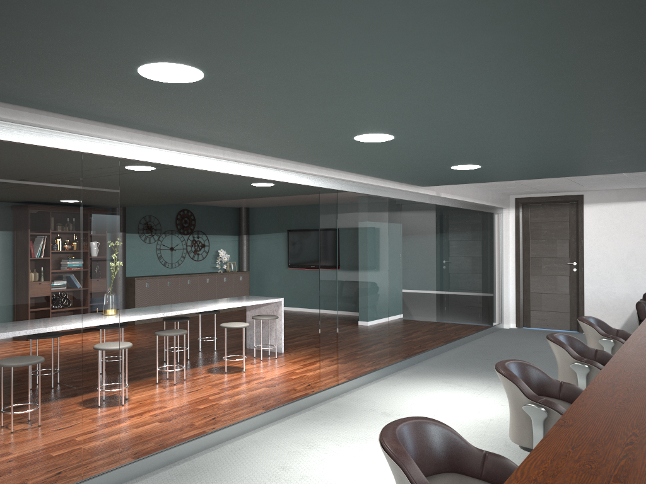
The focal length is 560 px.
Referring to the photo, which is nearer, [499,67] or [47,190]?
[499,67]

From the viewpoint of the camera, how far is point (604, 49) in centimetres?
191

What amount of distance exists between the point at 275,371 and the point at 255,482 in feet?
9.39

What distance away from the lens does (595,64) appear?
2.07 m

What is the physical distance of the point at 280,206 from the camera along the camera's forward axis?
474 inches

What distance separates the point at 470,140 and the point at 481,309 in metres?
5.28

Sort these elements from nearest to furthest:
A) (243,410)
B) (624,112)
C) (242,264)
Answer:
(624,112) → (243,410) → (242,264)

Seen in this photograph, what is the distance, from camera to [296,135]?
133 inches

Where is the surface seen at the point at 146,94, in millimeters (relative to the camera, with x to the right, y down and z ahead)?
(-776, -649, 2454)

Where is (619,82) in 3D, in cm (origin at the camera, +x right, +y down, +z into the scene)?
(122, -66, 230)

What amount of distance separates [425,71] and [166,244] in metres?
9.37

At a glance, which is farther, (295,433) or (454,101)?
(295,433)

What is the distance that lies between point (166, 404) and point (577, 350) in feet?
10.9

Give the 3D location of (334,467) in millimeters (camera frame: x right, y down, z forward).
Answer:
(68, 1388, 3443)

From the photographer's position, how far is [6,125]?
2696 mm

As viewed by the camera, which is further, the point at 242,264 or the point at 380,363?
the point at 242,264

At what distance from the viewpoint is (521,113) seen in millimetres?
2829

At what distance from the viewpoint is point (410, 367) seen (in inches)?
247

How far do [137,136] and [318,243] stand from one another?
820 centimetres

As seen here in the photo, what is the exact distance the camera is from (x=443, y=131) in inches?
129

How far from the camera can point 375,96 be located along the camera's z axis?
2508mm

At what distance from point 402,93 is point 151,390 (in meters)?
4.03

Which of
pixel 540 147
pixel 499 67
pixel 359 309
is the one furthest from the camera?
pixel 359 309
